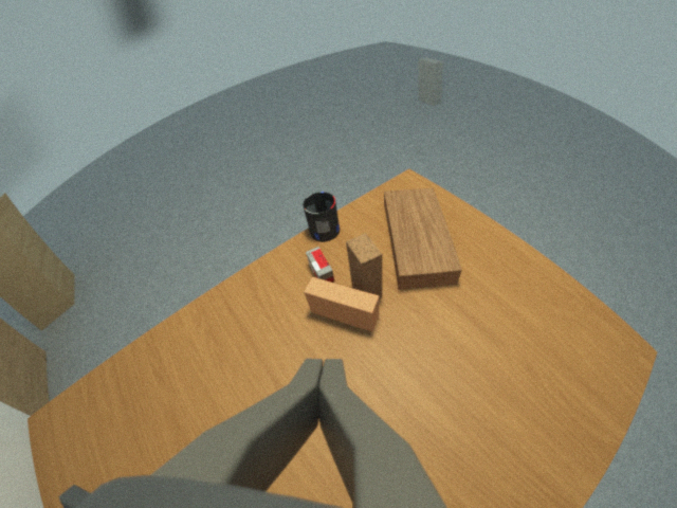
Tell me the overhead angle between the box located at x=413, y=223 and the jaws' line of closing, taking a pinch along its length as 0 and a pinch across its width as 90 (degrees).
88
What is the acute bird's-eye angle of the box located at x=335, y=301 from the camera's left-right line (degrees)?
23
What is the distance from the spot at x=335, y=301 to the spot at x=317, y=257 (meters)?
0.12
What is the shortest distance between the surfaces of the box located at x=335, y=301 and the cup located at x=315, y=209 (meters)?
0.13
